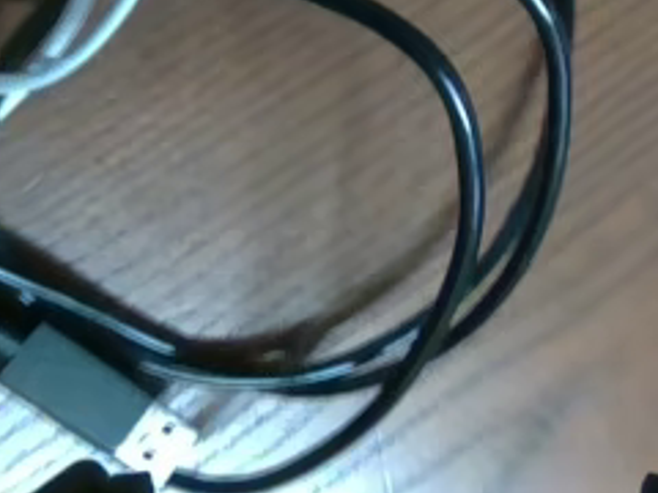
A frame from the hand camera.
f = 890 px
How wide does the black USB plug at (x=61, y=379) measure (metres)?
0.014 m

